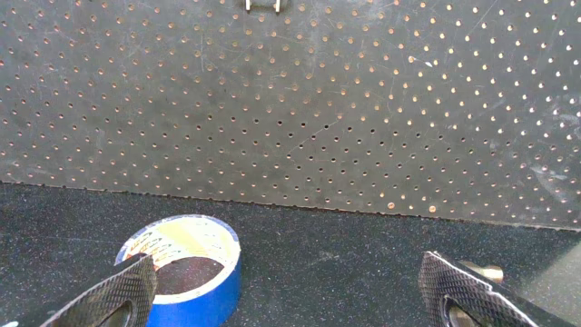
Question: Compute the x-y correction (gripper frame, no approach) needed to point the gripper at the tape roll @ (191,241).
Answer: left: 9.6 cm; down: 12.2 cm

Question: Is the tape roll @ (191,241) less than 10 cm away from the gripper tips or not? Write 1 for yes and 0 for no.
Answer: 0

